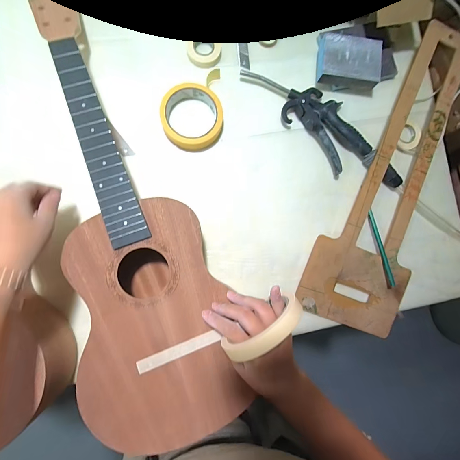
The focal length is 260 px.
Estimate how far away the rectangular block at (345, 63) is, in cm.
42.8
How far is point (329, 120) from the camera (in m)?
0.415
